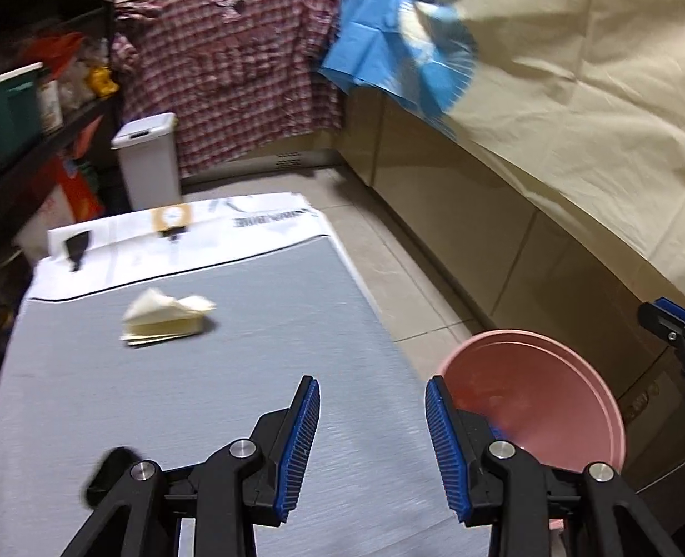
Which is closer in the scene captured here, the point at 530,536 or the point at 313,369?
the point at 530,536

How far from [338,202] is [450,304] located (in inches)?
22.35

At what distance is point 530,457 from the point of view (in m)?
0.066

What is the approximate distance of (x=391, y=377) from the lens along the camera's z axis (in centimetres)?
28.3

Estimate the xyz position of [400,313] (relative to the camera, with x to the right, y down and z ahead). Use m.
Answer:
(0.136, 0.082, 0.792)

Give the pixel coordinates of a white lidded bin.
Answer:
(149,168)

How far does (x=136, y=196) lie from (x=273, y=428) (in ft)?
3.589

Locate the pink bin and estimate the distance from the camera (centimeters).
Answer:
[532, 376], 40.0 centimeters

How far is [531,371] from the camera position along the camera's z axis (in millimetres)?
398

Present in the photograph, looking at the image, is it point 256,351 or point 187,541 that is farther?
point 256,351

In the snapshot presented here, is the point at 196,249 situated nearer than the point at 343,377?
No

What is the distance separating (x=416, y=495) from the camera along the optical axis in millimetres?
205

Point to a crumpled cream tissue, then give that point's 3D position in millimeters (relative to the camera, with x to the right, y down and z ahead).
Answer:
(168, 318), at (-171, 36, 302)

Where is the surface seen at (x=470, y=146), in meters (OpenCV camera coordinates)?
(0.207, -0.222, 0.509)

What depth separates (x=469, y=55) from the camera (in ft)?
1.498

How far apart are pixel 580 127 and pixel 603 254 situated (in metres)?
0.163

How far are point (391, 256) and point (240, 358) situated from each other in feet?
2.332

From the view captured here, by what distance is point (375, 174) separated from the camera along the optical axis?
3.346 feet

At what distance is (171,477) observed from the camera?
6.6 cm

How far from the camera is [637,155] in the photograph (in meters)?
0.252

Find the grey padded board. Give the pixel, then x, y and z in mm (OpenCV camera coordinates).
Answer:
(207, 393), at (-119, 97, 270)
